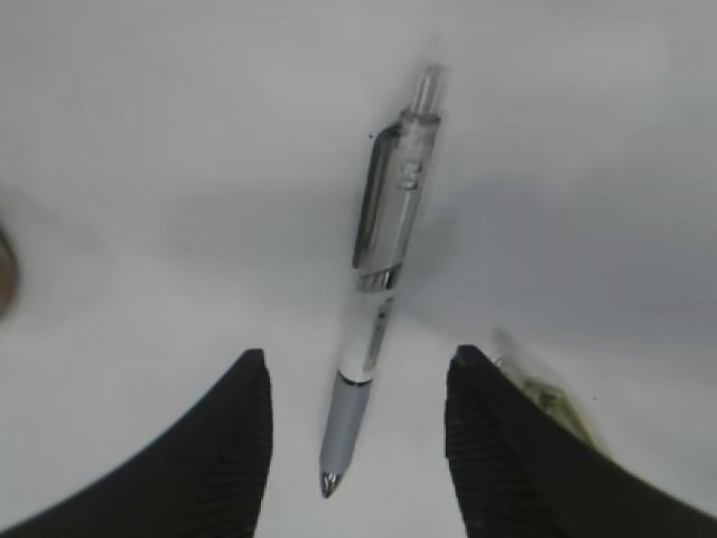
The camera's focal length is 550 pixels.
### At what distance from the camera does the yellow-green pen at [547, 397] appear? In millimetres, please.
166mm

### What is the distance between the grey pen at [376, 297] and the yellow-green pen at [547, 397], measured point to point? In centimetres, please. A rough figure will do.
6cm

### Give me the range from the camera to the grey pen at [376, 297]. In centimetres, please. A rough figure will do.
16cm

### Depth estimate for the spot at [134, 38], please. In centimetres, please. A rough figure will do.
15cm

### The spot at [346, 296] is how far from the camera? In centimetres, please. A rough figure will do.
17cm

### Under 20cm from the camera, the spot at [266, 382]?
yep

